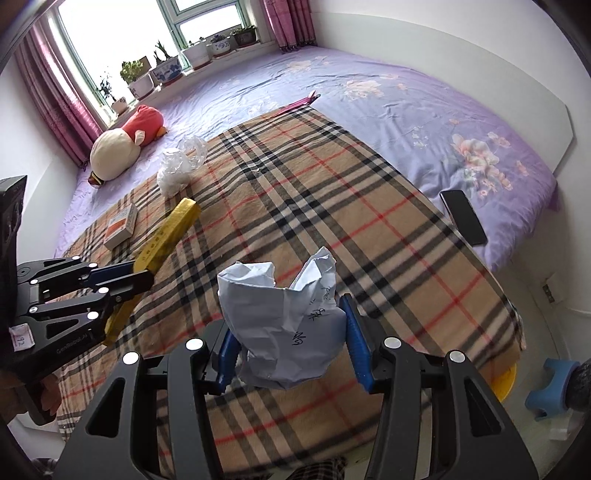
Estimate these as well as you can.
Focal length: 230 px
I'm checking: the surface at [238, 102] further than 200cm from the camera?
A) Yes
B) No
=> B) No
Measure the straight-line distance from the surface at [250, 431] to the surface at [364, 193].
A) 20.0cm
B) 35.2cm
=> A) 20.0cm
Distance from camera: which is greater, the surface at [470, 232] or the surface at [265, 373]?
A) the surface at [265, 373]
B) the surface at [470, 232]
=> B) the surface at [470, 232]
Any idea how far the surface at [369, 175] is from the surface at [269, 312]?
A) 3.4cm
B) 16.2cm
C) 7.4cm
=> B) 16.2cm
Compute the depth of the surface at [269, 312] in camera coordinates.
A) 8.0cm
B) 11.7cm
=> A) 8.0cm
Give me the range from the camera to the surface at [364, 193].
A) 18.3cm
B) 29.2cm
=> A) 18.3cm
